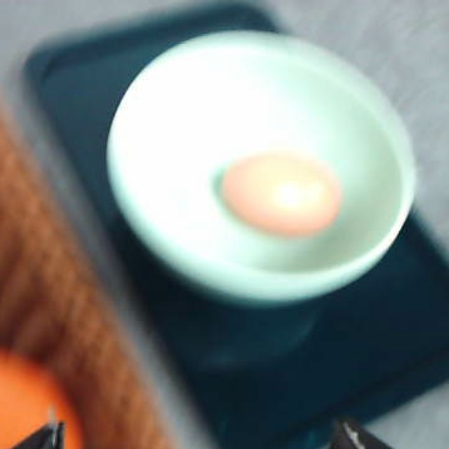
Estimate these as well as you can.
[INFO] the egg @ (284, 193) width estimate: 63 millimetres
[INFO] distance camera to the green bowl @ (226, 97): 304 millimetres
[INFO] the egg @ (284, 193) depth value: 297 millimetres
